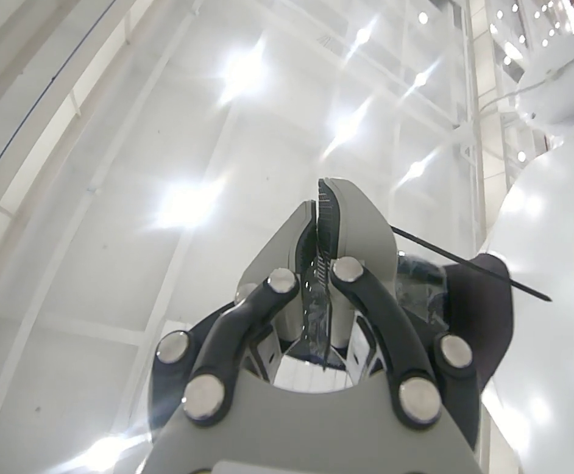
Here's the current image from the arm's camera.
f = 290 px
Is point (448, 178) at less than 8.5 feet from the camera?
No
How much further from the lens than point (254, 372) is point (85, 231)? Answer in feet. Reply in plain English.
Roughly 11.8 feet farther from the camera.
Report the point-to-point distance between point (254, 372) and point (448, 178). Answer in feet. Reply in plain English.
Close to 17.4 feet.
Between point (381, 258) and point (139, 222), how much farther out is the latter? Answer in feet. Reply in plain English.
That's about 12.2 feet.
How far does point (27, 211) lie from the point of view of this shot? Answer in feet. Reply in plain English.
Roughly 11.7 feet.
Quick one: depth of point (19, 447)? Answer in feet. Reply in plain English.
It's 11.1 feet away.
